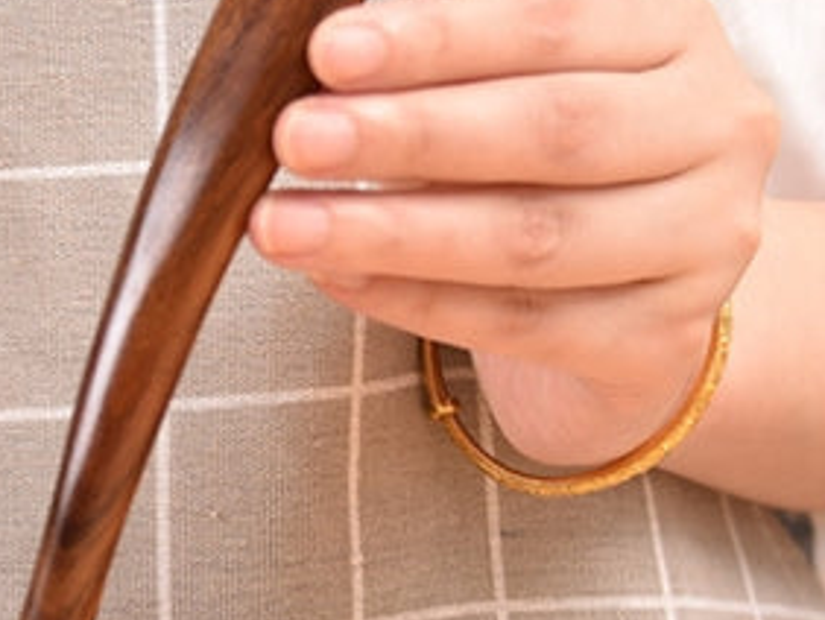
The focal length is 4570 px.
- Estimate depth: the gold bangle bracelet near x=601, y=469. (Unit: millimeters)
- Somewhere near 896 millimeters.
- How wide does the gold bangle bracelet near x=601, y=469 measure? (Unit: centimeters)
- Maybe 5.0 centimeters.
